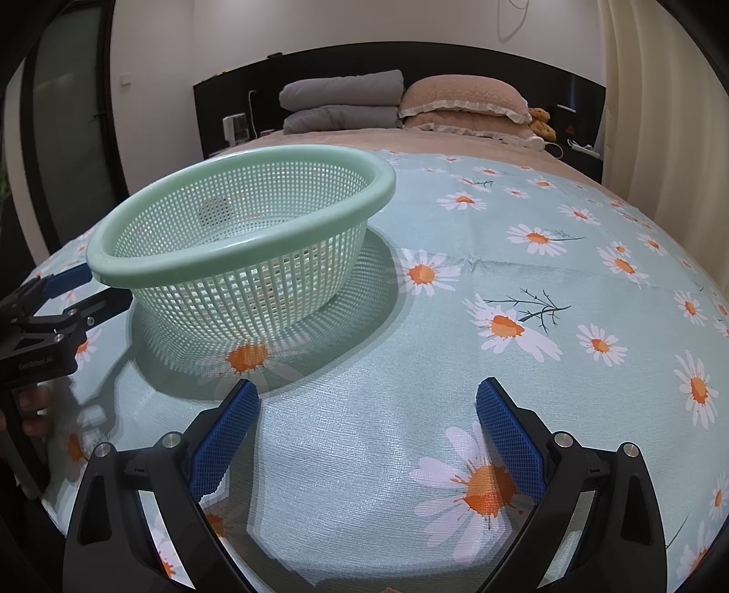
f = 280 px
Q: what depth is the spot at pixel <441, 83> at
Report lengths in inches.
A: 40.7 inches
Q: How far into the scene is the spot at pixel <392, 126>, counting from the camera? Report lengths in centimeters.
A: 115.1 centimeters
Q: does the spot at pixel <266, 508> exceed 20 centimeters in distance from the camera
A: No
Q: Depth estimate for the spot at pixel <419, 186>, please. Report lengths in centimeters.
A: 33.7 centimeters
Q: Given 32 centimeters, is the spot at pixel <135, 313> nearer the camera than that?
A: Yes
